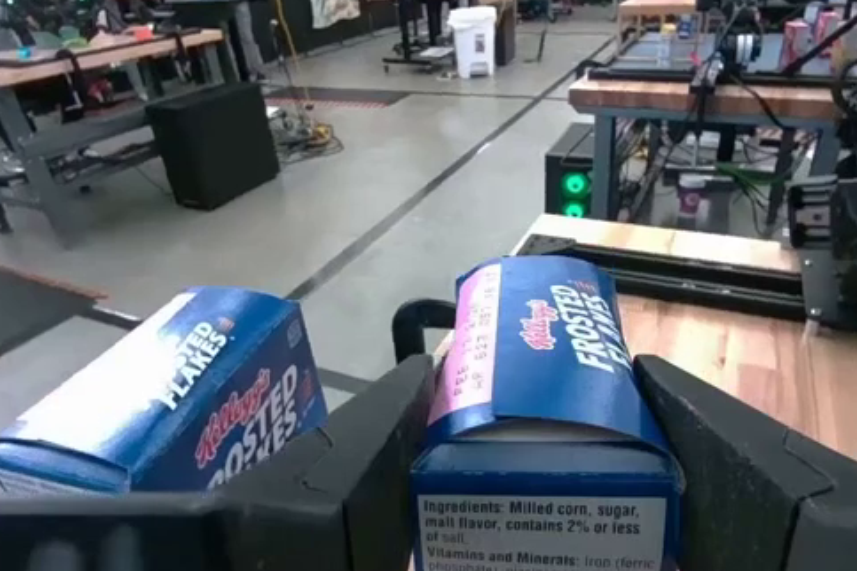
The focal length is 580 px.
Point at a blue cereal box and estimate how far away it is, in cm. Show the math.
Pixel: (545, 476)
Edge pixels: (430, 427), (659, 427)
Size in the image = 659 - 430 = 229 px
Physical size ≈ 3.5 cm
Distance from the camera = focal length × physical size / size in the image = 580 × 3.5 / 229 = 8.9 cm
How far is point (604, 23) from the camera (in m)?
7.18
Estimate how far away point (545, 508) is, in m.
0.08
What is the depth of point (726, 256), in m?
0.73
